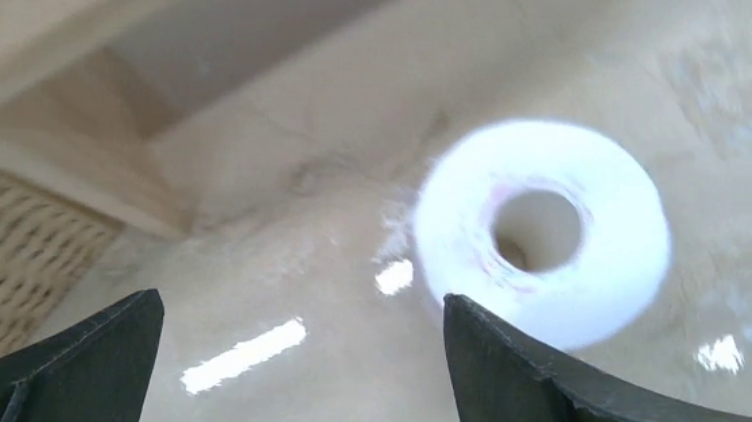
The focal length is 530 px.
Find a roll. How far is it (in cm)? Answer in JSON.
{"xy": [541, 223], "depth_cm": 25.4}
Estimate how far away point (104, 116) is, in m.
0.341
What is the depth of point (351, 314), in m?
0.351
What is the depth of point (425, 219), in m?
0.241
